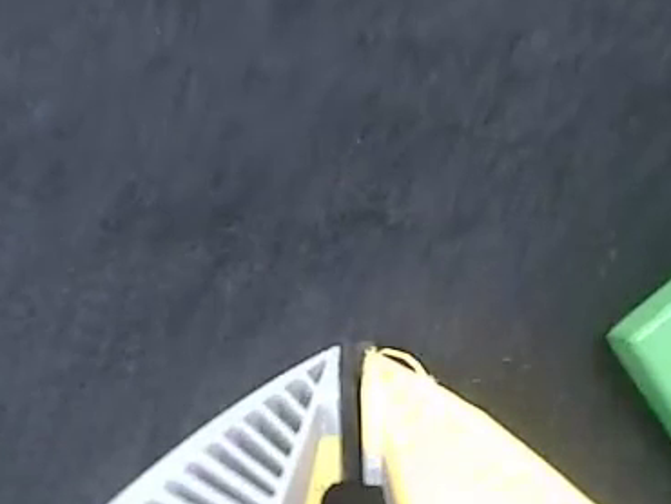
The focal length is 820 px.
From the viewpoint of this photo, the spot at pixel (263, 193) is 13 cm away.
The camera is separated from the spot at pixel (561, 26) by 13 cm.
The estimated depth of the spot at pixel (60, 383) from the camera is 12 cm.
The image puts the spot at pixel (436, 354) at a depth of 13 cm.
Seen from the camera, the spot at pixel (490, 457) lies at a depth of 10 cm.
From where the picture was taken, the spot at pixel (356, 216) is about 13 cm away.
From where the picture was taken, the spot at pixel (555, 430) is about 13 cm away.
